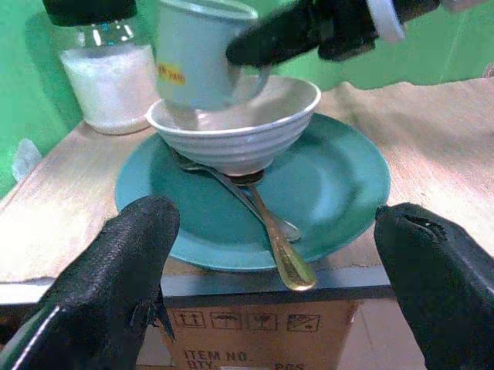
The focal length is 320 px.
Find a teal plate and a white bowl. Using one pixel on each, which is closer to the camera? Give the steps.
Teal plate: pixel (326, 185), depth ~ 27.1 cm
White bowl: pixel (237, 140), depth ~ 22.1 cm
Comparison: 22.1 < 27.1
Closer: white bowl
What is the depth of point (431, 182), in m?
0.280
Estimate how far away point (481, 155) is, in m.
0.311
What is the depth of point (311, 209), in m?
0.251
